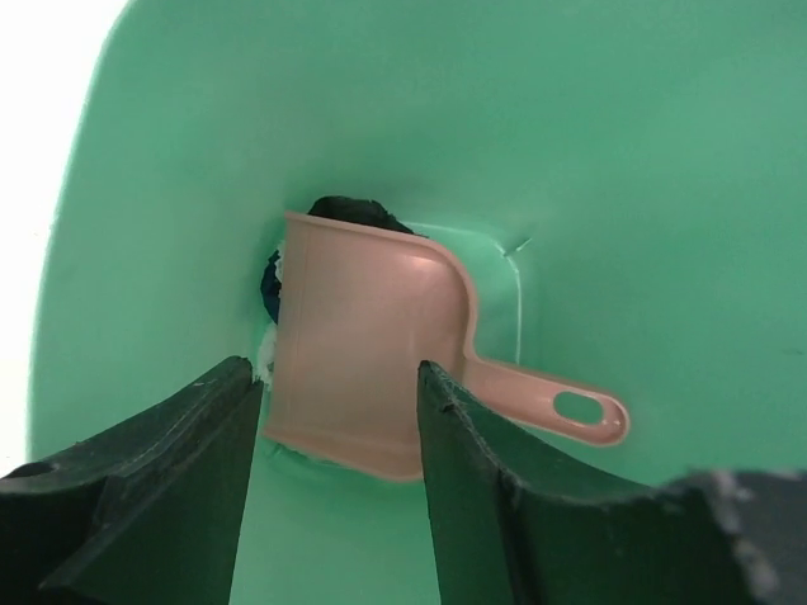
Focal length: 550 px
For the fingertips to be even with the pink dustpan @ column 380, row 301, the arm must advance 127 millimetres.
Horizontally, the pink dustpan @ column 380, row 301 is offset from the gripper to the right.
